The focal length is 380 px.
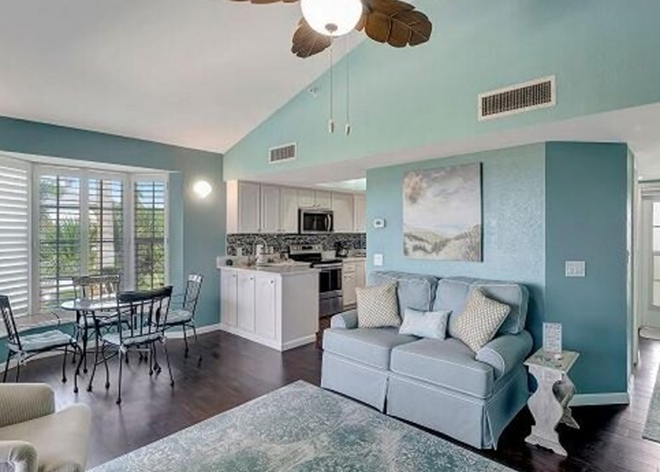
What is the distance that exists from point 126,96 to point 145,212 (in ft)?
5.81

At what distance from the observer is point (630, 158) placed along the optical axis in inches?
119

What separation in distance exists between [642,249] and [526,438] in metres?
3.91

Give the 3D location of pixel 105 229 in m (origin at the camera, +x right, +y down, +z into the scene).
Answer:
(-2.71, -0.09, 4.96)

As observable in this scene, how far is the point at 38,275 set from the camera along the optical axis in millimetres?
4513

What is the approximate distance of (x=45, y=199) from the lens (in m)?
4.56

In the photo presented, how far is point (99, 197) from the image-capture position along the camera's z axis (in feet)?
16.1

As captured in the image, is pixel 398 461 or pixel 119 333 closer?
pixel 398 461

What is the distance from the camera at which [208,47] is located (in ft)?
10.8

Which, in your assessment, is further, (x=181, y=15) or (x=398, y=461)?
(x=181, y=15)

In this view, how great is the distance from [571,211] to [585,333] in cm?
100

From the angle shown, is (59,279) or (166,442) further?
(59,279)

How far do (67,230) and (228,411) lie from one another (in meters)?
3.09

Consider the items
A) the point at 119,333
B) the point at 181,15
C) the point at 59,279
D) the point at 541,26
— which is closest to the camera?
the point at 541,26

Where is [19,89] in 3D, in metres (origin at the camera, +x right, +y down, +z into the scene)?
(-2.63, -1.26, 3.52)

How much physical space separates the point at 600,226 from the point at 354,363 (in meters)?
2.30

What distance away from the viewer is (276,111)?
4687 millimetres

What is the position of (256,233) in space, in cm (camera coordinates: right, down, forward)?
(-107, -5, 585)

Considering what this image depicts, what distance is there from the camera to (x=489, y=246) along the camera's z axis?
329 centimetres

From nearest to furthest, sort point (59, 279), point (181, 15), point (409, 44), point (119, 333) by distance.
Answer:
point (409, 44) < point (181, 15) < point (119, 333) < point (59, 279)

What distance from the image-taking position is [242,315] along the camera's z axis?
16.8ft

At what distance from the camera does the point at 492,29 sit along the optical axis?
269cm

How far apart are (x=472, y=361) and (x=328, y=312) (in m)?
3.74
